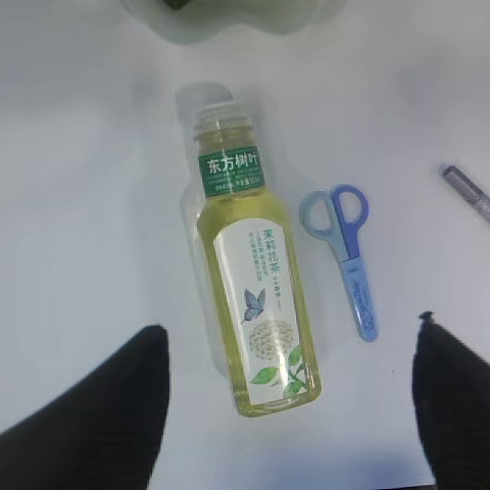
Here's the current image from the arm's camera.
Figure out whether the bottle or the scissors is nearer the camera.
the bottle
I need the length of the bottle. Report lengths in cm. Roughly is fine. Don't use digits.
twenty centimetres
Width of the bottle please. Report lengths in cm. Roughly is fine. Don't use digits.
six centimetres
